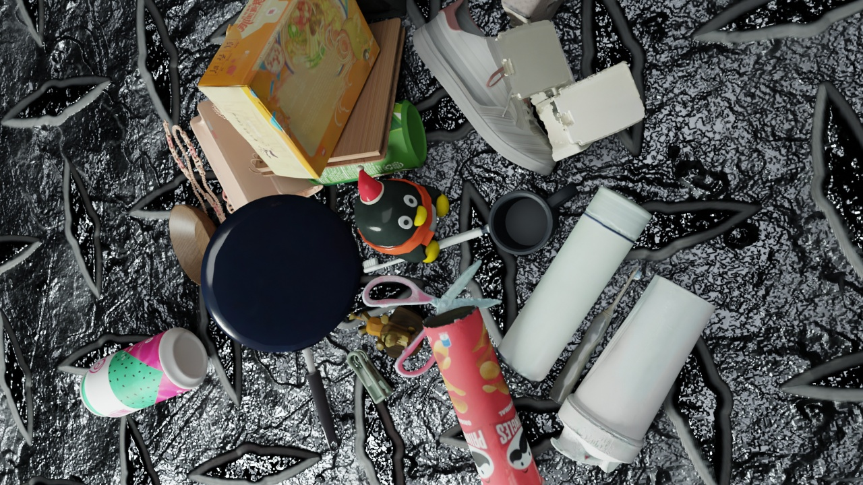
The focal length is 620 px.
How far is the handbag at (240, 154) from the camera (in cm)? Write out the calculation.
Edges: (199, 105), (314, 194)
True size parallel to the image plane ≈ 19.8 cm
Size in pixels = √((314 − 199)² + (194 − 105)²) = 145 px
Depth = focal length × true size ÷ size in pixels = 620 × 19.8 ÷ 145 = 84.7 cm
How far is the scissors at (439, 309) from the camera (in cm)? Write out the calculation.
Edges: (383, 306), (480, 260)
True size parallel to the image plane ≈ 13.0 cm
Size in pixels = √((480 − 383)² + (306 − 260)²) = 107 px
Depth = focal length × true size ÷ size in pixels = 620 × 13.0 ÷ 107 = 75.3 cm
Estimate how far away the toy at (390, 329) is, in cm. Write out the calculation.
Edges: (352, 313), (399, 356)
True size parallel to the image plane ≈ 8.0 cm
Size in pixels = √((399 − 352)² + (356 − 313)²) = 64 px
Depth = focal length × true size ÷ size in pixels = 620 × 8.0 ÷ 64 = 77.5 cm
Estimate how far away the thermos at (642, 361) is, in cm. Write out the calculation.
Edges: (676, 283), (581, 462)
True size parallel to the image plane ≈ 22.3 cm
Size in pixels = √((676 − 581)² + (462 − 283)²) = 203 px
Depth = focal length × true size ÷ size in pixels = 620 × 22.3 ÷ 203 = 68.1 cm
